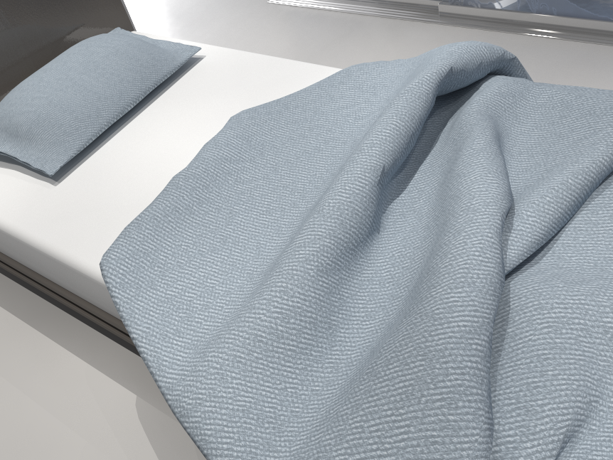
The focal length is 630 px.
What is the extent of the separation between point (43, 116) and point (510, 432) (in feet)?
5.19

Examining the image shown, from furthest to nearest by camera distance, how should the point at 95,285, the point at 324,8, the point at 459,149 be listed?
the point at 324,8
the point at 95,285
the point at 459,149

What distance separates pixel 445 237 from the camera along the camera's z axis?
3.88 feet

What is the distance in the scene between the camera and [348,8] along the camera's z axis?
323cm

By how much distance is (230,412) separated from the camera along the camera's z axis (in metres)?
1.10

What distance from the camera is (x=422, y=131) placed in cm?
160

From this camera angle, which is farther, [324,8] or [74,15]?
[324,8]

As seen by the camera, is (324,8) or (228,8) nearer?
(324,8)

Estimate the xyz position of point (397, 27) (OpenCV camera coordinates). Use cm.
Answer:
(43, -96, 298)

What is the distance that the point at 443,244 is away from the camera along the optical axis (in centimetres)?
117

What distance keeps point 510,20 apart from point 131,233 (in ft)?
6.70

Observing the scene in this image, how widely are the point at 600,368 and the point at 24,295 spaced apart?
1849mm

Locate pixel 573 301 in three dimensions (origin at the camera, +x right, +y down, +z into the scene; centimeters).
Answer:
(46, 12, 107)

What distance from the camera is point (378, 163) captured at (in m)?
1.35

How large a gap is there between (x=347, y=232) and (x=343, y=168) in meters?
0.19

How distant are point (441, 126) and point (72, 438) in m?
1.28

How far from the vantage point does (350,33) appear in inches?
119

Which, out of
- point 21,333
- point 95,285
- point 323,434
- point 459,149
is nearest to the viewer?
point 323,434

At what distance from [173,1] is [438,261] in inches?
125

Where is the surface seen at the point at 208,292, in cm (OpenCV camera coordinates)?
(-21, 13, 135)

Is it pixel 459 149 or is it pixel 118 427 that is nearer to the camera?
pixel 459 149

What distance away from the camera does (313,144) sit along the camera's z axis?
1.66 meters

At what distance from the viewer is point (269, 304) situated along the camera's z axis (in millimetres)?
1192
